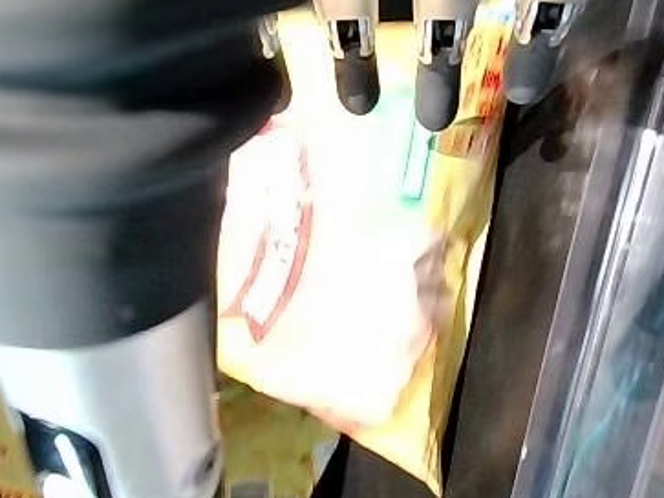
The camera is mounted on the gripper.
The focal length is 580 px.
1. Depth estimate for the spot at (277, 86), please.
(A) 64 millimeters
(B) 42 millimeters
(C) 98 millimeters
(A)
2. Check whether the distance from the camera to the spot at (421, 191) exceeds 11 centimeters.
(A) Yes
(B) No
(A)
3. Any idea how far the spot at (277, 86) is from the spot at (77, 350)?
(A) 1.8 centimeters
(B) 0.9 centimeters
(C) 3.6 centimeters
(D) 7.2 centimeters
(C)
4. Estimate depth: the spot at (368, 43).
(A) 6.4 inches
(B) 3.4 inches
(A)
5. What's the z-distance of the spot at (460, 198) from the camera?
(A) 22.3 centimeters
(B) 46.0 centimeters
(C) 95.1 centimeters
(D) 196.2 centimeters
(A)
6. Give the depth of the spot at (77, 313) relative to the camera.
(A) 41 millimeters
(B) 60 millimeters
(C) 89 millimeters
(B)
